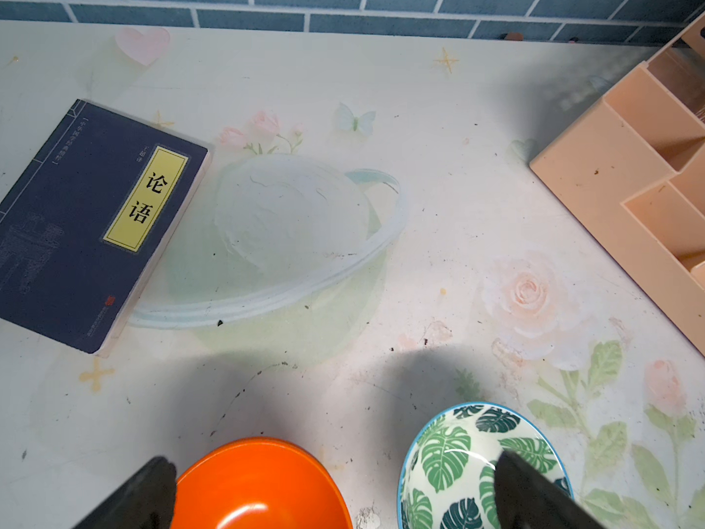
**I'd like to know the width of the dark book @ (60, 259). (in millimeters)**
133

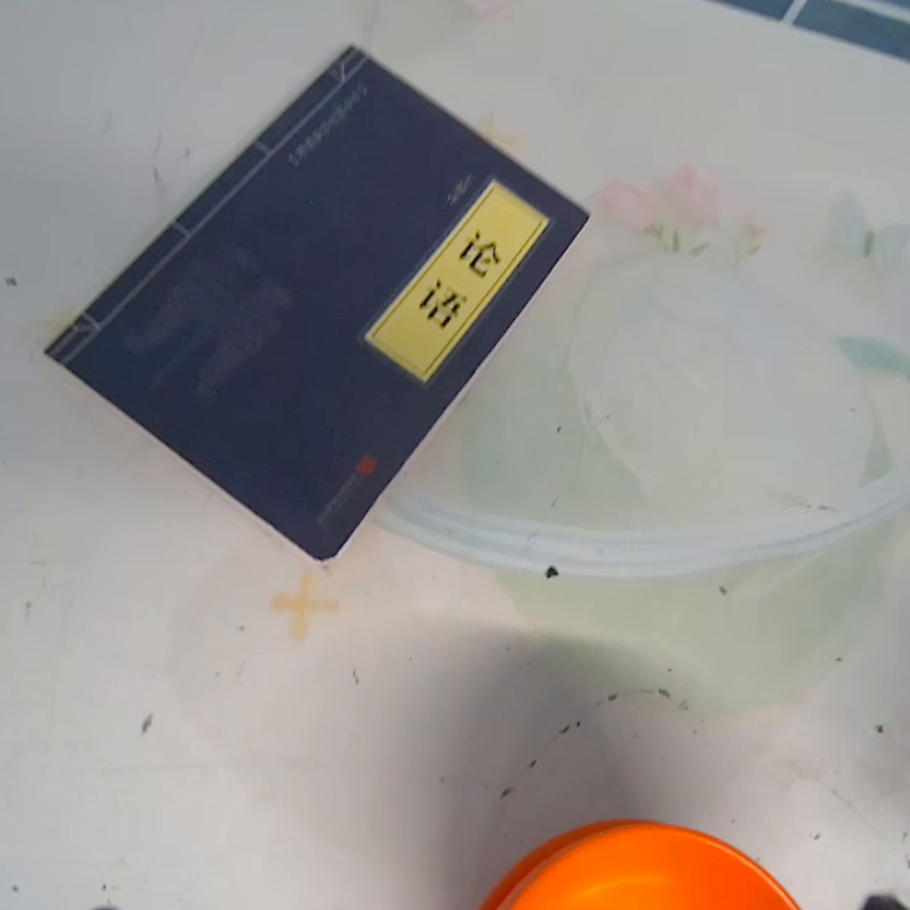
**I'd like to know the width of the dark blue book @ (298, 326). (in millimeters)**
129

